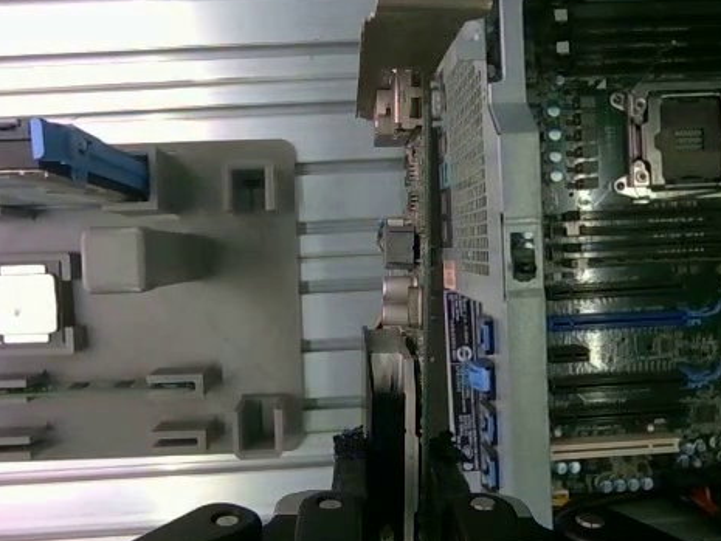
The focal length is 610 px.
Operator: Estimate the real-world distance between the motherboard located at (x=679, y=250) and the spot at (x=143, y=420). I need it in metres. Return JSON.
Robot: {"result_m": 0.372}
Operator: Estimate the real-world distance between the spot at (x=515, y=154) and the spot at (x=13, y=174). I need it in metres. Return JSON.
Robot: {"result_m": 0.208}
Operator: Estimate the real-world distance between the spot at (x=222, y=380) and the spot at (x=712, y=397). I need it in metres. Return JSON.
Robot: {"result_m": 0.327}
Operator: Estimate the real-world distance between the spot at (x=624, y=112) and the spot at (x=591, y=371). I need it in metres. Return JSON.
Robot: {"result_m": 0.170}
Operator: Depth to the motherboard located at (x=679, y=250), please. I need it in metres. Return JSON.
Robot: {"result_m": 0.396}
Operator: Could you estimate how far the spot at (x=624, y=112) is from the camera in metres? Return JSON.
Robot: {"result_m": 0.392}
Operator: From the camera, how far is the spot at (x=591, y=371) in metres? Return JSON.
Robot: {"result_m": 0.400}
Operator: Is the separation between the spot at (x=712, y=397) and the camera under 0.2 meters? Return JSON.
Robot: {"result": false}
